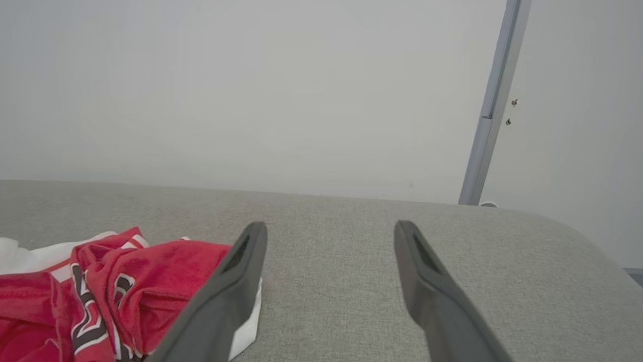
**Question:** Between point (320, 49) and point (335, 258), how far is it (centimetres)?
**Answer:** Around 38.0 centimetres.

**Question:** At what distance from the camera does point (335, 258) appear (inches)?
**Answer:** Around 13.2 inches.

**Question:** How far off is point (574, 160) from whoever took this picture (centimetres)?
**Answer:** Around 65.2 centimetres.

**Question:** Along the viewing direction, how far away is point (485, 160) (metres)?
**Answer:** Around 0.657 metres.

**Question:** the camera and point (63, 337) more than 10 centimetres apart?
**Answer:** Yes.

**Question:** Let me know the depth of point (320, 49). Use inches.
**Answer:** Around 21.6 inches.

